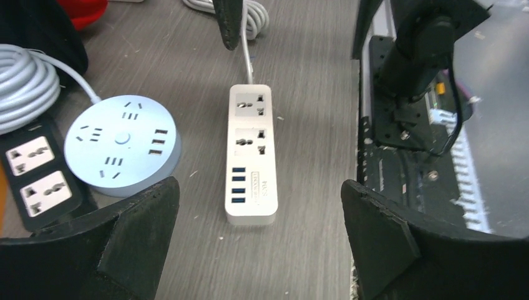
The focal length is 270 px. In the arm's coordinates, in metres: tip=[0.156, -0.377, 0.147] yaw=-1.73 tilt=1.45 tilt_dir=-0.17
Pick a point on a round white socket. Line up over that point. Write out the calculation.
Round white socket: pixel (121, 140)
Where the gripper would land: (259, 244)
Gap right in the picture ≈ -0.140 m
Gap up in the picture ≈ 0.091 m
Picture right, in the arm's axes = (cos(yaw), sin(yaw)) = (cos(-1.73), sin(-1.73)) = (-0.159, -0.987)
Picture up, in the arm's axes = (-sin(yaw), cos(yaw)) = (0.987, -0.159)
Move = gap right · picture right + gap up · picture up = -0.140 · (-0.159, -0.987) + 0.091 · (0.987, -0.159) = (0.112, 0.124) m
Target = tip + move = (0.156, -0.377) + (0.112, 0.124) = (0.268, -0.253) m
Length of the move = √(0.112² + 0.124²) = 0.167 m
Lined up to begin with (within 0.02 m)? 0.167 ≥ 0.02, so no
